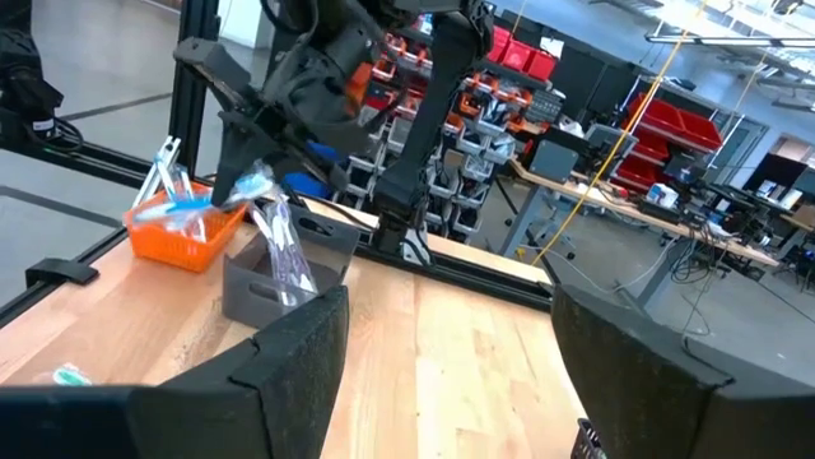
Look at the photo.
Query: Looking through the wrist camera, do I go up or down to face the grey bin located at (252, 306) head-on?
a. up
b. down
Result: b.
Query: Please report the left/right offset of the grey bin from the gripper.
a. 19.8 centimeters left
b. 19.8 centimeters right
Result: a.
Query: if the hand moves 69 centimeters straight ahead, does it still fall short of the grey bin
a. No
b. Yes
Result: a.
